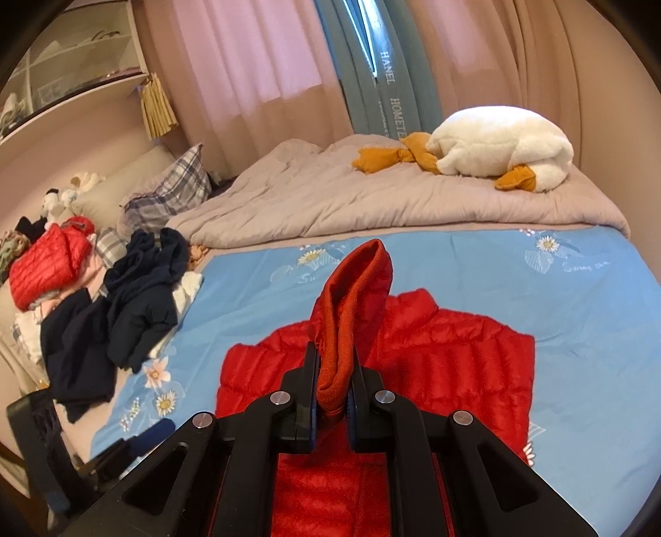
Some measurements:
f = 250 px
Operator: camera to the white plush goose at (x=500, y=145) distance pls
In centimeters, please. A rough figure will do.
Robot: 49
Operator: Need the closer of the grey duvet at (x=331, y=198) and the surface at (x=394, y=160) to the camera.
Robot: grey duvet at (x=331, y=198)
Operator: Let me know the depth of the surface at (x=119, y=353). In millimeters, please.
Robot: 482
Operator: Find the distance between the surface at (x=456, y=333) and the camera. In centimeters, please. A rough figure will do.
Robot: 33
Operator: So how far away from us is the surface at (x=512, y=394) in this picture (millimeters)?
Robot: 217
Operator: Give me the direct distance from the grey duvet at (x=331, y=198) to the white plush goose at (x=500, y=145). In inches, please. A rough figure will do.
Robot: 20
